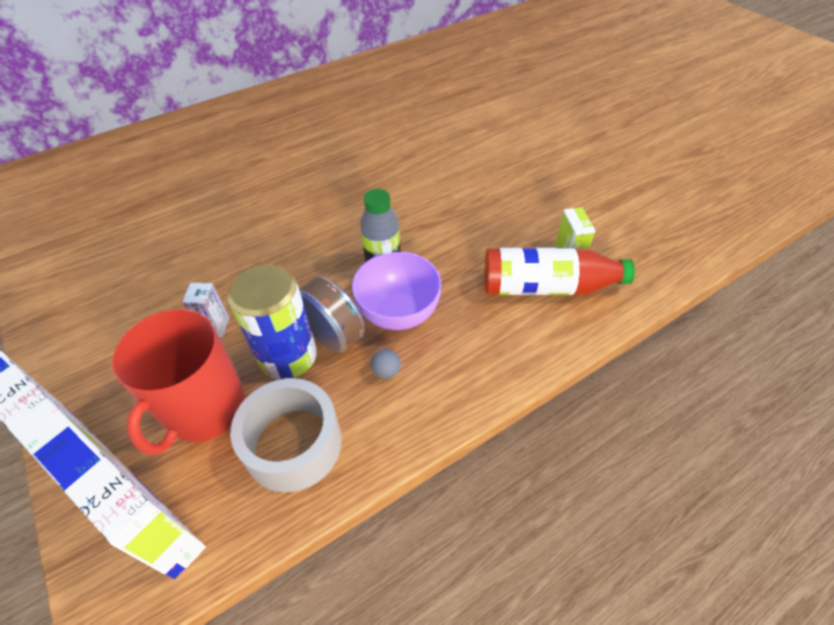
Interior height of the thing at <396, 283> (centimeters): 4.7 centimeters
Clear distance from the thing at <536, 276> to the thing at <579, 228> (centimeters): 0.5 centimeters
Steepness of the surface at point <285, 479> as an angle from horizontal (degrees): 90 deg
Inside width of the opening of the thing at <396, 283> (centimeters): 9.8 centimeters
